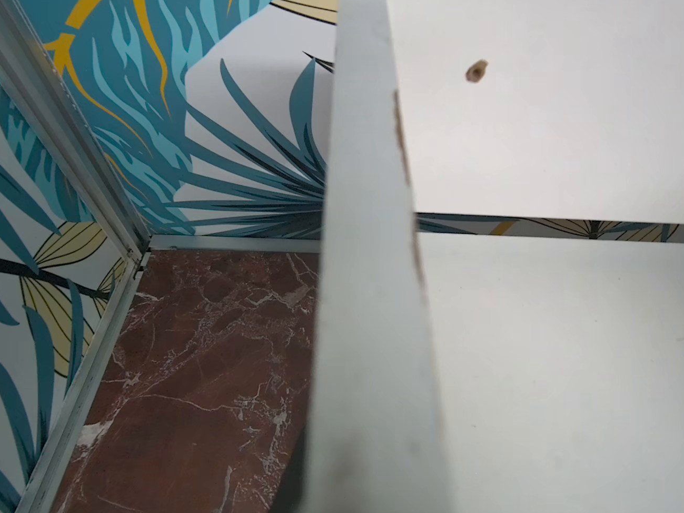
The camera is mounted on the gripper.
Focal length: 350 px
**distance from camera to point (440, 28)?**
approx. 0.096 m

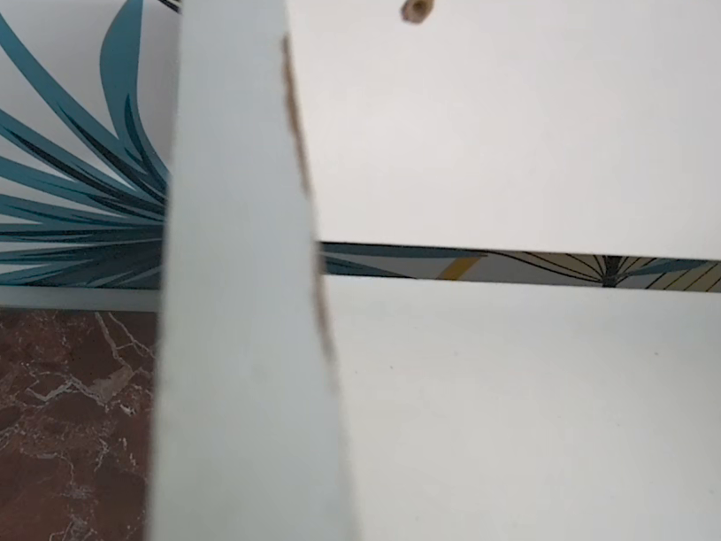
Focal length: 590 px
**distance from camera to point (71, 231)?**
approx. 0.424 m

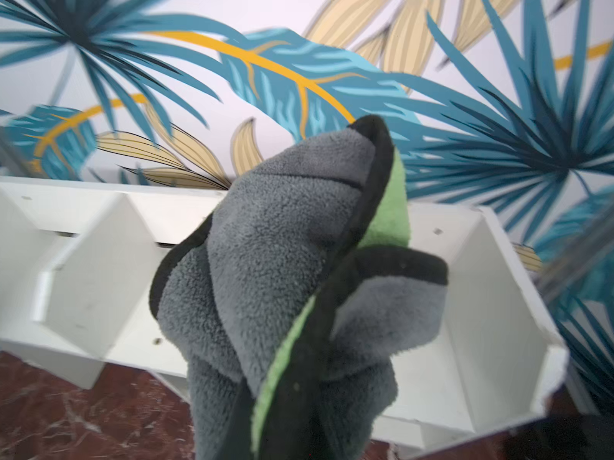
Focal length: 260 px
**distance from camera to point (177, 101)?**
approx. 0.432 m

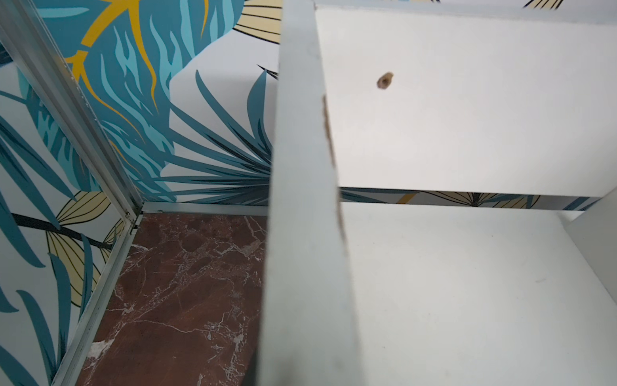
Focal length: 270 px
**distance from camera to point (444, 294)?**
approx. 0.149 m

